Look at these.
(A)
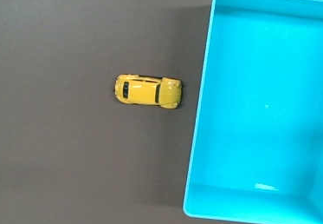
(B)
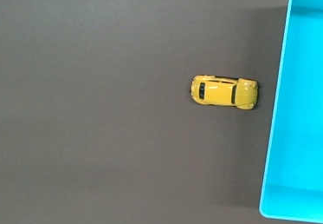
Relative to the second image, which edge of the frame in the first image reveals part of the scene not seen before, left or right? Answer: right
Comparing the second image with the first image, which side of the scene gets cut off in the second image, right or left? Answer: right
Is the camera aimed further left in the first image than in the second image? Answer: no
